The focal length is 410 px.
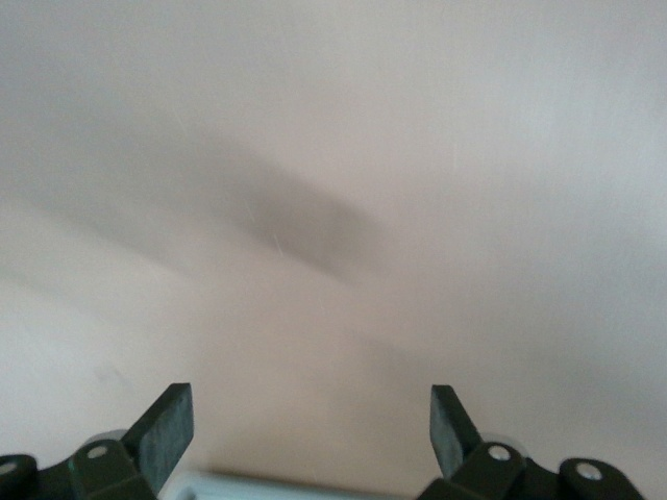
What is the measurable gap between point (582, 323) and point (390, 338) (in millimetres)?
114

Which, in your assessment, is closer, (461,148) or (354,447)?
(461,148)

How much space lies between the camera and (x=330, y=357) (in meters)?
0.270

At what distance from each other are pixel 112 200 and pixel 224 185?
71 millimetres

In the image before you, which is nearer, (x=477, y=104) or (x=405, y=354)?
(x=477, y=104)

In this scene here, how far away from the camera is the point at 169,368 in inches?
11.34

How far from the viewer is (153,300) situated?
0.264 m

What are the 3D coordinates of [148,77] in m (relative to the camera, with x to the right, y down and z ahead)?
(-0.097, -0.091, 0.205)

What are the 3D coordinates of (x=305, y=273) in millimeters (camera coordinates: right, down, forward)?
(-19, 11, 244)

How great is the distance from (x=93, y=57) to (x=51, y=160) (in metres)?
0.066

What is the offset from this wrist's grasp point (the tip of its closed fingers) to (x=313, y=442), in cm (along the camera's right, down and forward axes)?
(-0.8, 8.0, 14.1)

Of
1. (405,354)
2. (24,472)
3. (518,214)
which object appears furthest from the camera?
(405,354)

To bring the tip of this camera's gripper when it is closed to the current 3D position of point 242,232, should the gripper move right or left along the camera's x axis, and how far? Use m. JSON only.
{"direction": "left", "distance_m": 0.045}

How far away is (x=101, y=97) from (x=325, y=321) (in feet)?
0.585

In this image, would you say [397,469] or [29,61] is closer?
[29,61]

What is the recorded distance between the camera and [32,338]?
11.40 inches

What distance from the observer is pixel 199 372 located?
28.7 cm

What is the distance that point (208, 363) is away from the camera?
28.2 centimetres

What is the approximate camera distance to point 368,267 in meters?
0.238

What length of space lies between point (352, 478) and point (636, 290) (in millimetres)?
241

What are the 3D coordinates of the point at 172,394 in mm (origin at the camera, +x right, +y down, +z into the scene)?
(-57, 48, 138)

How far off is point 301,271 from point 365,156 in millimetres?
78

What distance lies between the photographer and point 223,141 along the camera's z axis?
0.215 meters

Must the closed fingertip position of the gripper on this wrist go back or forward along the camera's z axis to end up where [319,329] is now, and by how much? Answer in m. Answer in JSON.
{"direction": "forward", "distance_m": 0.097}

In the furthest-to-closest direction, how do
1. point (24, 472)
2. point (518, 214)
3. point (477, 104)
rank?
point (518, 214) → point (477, 104) → point (24, 472)

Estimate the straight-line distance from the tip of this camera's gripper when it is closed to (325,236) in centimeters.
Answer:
10.0

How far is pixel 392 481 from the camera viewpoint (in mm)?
316
